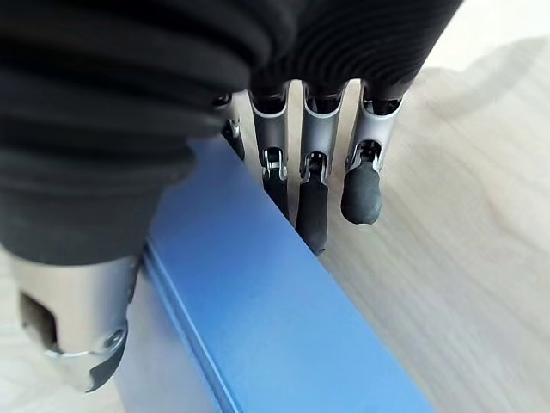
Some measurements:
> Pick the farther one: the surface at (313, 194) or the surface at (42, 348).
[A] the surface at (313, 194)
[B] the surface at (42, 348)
[A] the surface at (313, 194)
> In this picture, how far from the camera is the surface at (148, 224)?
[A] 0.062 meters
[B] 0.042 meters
[A] 0.062 meters
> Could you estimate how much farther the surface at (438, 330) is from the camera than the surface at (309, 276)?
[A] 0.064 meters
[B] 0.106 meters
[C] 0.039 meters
[A] 0.064 meters
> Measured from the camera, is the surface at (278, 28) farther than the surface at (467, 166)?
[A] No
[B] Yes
[A] No
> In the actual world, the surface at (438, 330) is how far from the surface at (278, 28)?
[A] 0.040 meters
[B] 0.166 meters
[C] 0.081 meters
[B] 0.166 meters
